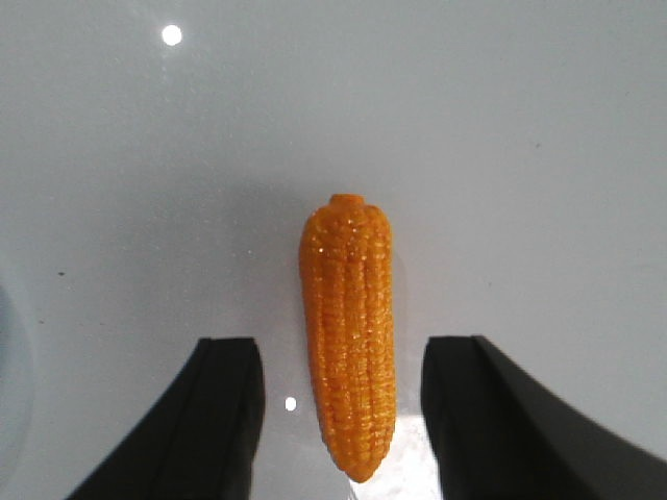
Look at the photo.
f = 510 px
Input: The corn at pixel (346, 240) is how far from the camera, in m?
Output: 0.240 m
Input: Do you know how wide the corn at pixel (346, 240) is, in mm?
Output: 40 mm
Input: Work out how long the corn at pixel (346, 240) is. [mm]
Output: 138 mm
